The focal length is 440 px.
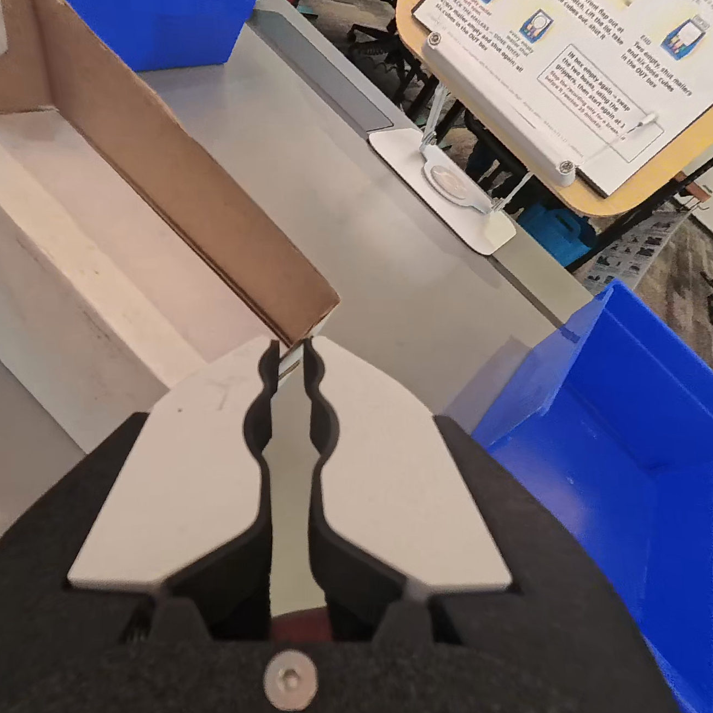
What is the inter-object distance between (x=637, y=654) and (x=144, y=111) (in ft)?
0.596

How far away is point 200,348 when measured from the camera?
14.6 cm

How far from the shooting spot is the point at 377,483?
79 millimetres

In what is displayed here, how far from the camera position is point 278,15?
0.683m

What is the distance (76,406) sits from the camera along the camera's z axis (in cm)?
18.1

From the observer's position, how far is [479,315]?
50.8 cm

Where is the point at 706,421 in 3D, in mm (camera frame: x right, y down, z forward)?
(328, 65, 480)

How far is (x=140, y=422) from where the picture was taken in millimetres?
85

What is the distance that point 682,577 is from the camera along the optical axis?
38.2 centimetres

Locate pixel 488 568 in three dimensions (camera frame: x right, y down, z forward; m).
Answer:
(0.018, 0.032, 0.067)

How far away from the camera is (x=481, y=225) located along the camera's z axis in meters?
0.643

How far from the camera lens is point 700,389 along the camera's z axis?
0.474m

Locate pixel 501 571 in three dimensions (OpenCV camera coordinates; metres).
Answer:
(0.020, 0.032, 0.067)

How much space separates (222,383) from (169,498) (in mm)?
34

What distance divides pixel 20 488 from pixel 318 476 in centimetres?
18.2
